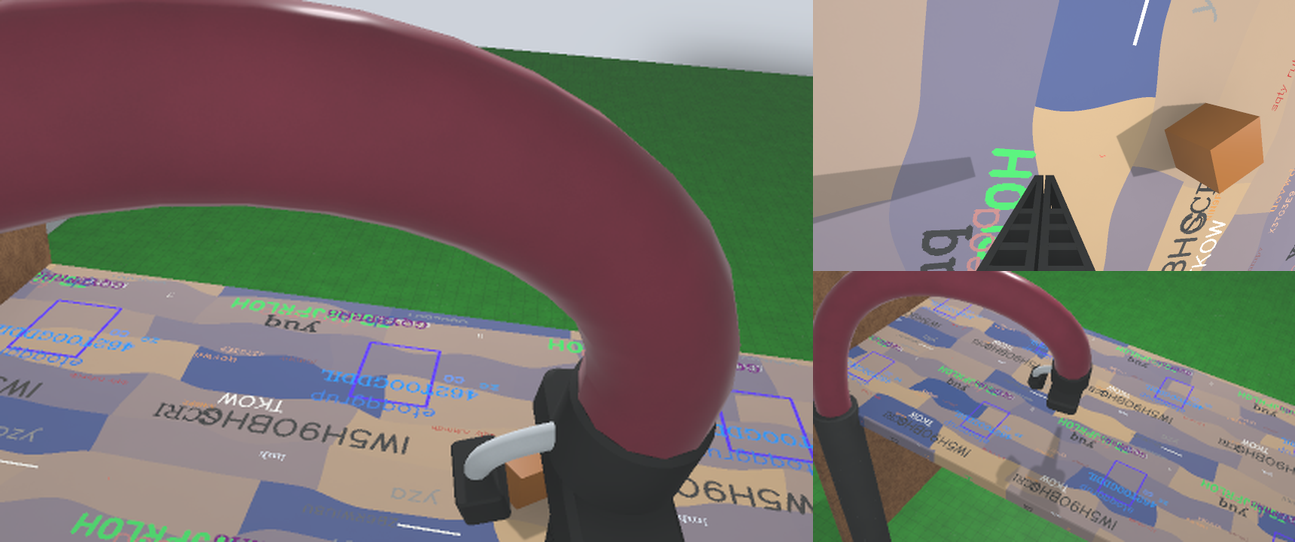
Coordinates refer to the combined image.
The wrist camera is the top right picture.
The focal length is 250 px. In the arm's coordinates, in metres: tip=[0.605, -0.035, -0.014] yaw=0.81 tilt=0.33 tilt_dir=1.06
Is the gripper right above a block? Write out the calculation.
Block: pixel (1216, 145)
Spot straight below the gripper: (1029, 158)
Gap right in the picture ≈ 0.077 m
Gap up in the picture ≈ 0.007 m
Picture right, in the arm's axes = (cos(yaw), sin(yaw)) = (cos(0.81), sin(0.81)) = (0.689, 0.724)
Picture up, in the arm's axes = (-sin(yaw), cos(yaw)) = (-0.724, 0.689)
Move = gap right × picture right + gap up × picture up = 0.077 × (0.689, 0.724) + 0.007 × (-0.724, 0.689) = (0.048, 0.061) m
New position = tip + move = (0.605, -0.035) + (0.048, 0.061) = (0.653, 0.026) m
Length of the move = √(0.048² + 0.061²) = 0.078 m
Lined up (within 0.02 m)? 0.078 ≥ 0.02, so no
